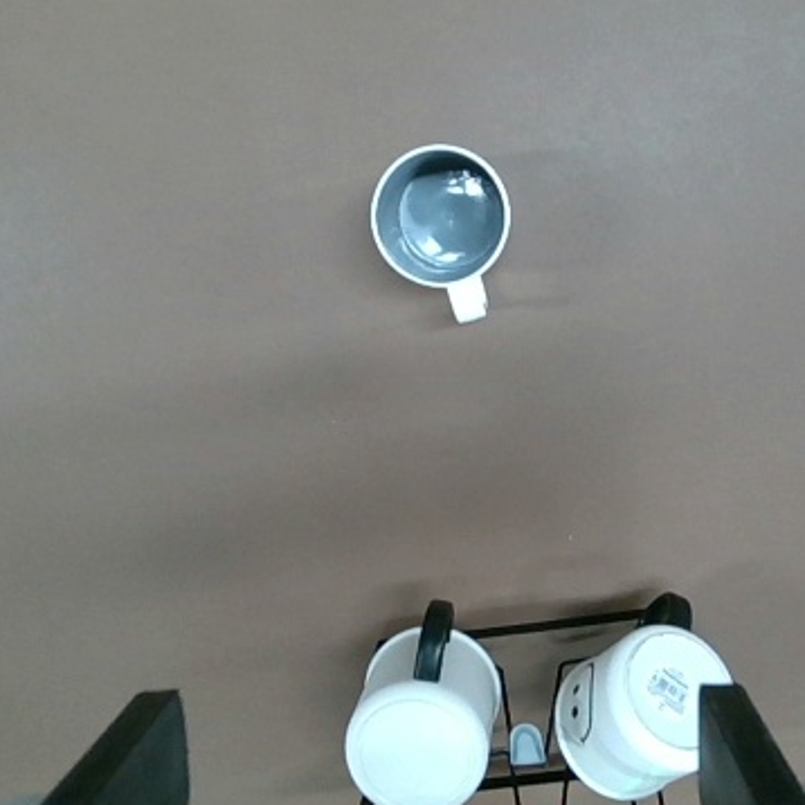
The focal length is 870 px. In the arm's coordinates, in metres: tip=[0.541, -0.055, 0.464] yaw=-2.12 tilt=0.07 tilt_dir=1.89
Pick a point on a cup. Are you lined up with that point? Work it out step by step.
Cup: at (417, 740)
Spot straight below the gripper: (508, 357)
Offset right in the picture ~ -0.051 m
Offset up in the picture ~ -0.204 m
Picture right, in the arm's axes = (cos(yaw), sin(yaw)) = (cos(-2.12), sin(-2.12)) = (-0.522, -0.853)
Picture up, in the arm's axes = (-sin(yaw), cos(yaw)) = (0.853, -0.522)
Move = offset right * picture right + offset up * picture up = -0.051 * (-0.522, -0.853) + (-0.204) * (0.853, -0.522) = (-0.147, 0.150) m
New position = tip + move = (0.541, -0.055) + (-0.147, 0.150) = (0.394, 0.095) m
Length of the move = sqrt((-0.147)**2 + 0.150**2) = 0.210 m
Lined up (within 0.02 m)? 0.210 >= 0.02, so no
